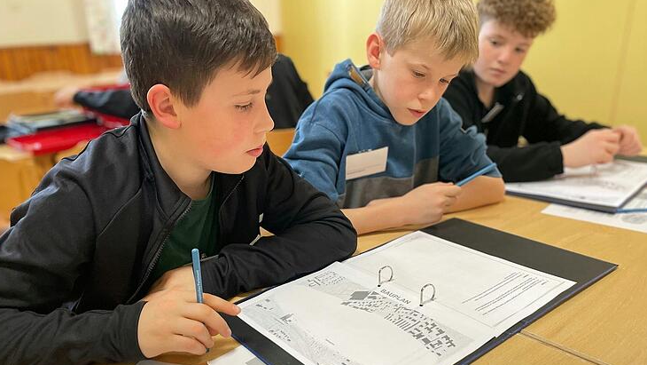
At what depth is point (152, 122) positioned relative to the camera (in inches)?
33.8

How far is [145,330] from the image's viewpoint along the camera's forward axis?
0.63 m

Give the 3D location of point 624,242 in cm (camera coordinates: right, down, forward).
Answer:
(61, 12, 104)

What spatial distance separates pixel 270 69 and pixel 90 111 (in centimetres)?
179

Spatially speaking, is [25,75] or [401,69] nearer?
[401,69]

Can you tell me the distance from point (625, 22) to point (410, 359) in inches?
94.7

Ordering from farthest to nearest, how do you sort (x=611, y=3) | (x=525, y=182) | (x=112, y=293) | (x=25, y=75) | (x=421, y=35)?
1. (x=25, y=75)
2. (x=611, y=3)
3. (x=525, y=182)
4. (x=421, y=35)
5. (x=112, y=293)

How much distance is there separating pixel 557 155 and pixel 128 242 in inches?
48.0

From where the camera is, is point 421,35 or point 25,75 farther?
point 25,75

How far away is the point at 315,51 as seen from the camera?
4.54 metres

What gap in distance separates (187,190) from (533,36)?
4.13 ft

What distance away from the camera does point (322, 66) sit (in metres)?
4.52

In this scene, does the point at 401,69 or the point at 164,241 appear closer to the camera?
the point at 164,241

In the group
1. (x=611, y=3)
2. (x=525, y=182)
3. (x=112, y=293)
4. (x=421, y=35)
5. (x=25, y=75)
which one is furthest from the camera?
(x=25, y=75)

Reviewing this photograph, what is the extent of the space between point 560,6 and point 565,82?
15.0 inches

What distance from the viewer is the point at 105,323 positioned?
65 centimetres

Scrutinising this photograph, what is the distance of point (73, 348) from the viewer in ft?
2.07

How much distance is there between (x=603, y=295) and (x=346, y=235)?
43cm

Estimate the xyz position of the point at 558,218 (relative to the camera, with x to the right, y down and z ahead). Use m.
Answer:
(0.54, 0.08, 1.18)

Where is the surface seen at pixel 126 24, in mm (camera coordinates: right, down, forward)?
(-299, -239, 773)

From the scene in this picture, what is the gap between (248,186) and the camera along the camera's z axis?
957 millimetres

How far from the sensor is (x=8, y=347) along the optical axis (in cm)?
62

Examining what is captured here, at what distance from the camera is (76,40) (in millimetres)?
3992
